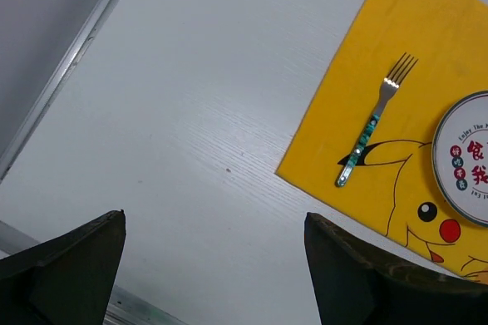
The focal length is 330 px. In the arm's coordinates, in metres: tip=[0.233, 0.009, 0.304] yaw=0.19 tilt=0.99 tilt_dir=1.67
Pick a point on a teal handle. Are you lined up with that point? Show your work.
Teal handle: at (374, 120)
Where the gripper would land if it went straight down: (194, 216)
Offset right in the picture ≈ 0.254 m
Offset up in the picture ≈ 0.136 m
Picture right, in the arm's axes = (cos(yaw), sin(yaw)) = (cos(0.19), sin(0.19)) = (0.982, 0.189)
Picture up, in the arm's axes = (-sin(yaw), cos(yaw)) = (-0.189, 0.982)
Move = offset right * picture right + offset up * picture up = 0.254 * (0.982, 0.189) + 0.136 * (-0.189, 0.982) = (0.224, 0.182) m
Goal = tip + move = (0.233, 0.009) + (0.224, 0.182) = (0.457, 0.191) m
Distance to move = sqrt(0.224^2 + 0.182^2) = 0.289 m
Lined up (within 0.02 m)? 0.289 >= 0.02, so no
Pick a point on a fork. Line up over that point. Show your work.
Fork: at (391, 84)
Where the gripper would land if it went straight down: (194, 216)
Offset right in the picture ≈ 0.283 m
Offset up in the picture ≈ 0.192 m
Picture right, in the arm's axes = (cos(yaw), sin(yaw)) = (cos(0.19), sin(0.19)) = (0.982, 0.189)
Picture up, in the arm's axes = (-sin(yaw), cos(yaw)) = (-0.189, 0.982)
Move = offset right * picture right + offset up * picture up = 0.283 * (0.982, 0.189) + 0.192 * (-0.189, 0.982) = (0.242, 0.242) m
Goal = tip + move = (0.233, 0.009) + (0.242, 0.242) = (0.475, 0.251) m
Distance to move = sqrt(0.242^2 + 0.242^2) = 0.342 m
Lined up to begin with (within 0.02 m)? 0.342 >= 0.02, so no
